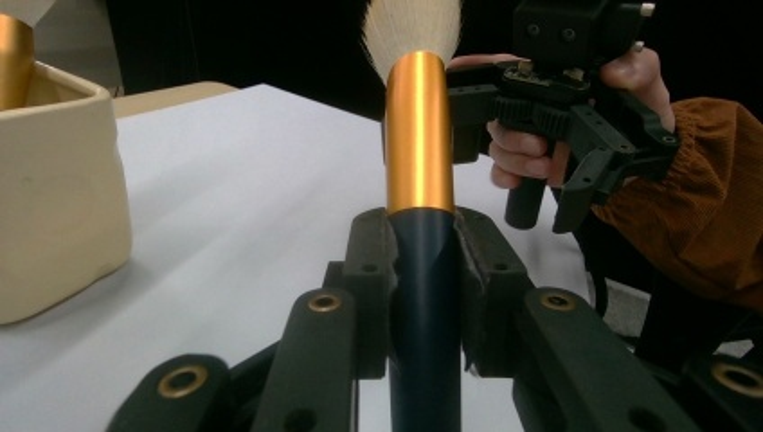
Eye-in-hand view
If the gold ferrule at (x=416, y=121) and the cream square cup were lined up directly in front of the lens without changing how far each is from it, which would stay fully visible, the cream square cup or the gold ferrule?
The gold ferrule
Held up as a printed transparency and seen from its printed side, which side of the cream square cup would the gold ferrule be on, left or right?
Right
If a flash went off at the camera, which object would its light reach first, the cream square cup or the gold ferrule?
The gold ferrule
From the camera's viewpoint, would 'go right of the gold ferrule' be a good hint for finding the cream square cup?
No
